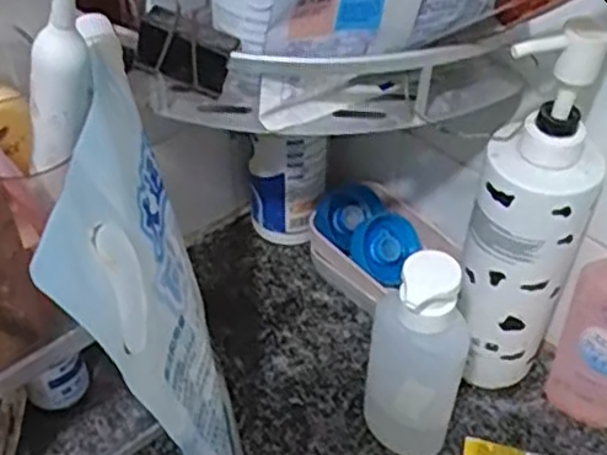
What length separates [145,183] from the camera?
0.38 m

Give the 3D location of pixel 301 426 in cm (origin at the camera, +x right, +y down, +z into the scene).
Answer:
(-0.1, 14.4, 54.7)

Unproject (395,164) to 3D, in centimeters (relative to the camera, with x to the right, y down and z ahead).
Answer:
(7.7, -5.3, 64.0)

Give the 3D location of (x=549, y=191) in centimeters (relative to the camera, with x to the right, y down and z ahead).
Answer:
(14.3, -2.1, 44.5)

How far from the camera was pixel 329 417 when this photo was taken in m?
0.55

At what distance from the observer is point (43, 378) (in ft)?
1.66

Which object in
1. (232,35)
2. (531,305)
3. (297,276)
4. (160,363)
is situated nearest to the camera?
(160,363)

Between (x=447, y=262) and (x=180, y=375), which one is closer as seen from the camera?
(x=180, y=375)

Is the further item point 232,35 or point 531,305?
point 531,305

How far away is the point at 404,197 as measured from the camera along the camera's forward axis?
25.40 inches

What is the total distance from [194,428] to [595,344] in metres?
0.27

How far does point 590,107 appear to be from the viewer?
0.47 metres

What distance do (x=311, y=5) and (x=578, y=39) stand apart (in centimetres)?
14.1

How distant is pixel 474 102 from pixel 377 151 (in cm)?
18.1

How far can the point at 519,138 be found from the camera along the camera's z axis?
460mm

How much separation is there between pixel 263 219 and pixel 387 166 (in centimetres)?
11.5

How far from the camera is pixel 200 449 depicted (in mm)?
396

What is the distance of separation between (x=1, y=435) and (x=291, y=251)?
0.29m

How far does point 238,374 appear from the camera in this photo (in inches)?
22.64

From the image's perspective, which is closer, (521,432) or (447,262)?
(447,262)

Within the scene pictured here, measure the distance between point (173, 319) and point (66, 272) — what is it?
9.1 centimetres

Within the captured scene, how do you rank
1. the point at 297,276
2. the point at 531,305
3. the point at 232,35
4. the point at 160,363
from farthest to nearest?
the point at 297,276 > the point at 531,305 > the point at 232,35 > the point at 160,363

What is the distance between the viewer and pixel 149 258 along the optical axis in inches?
14.04
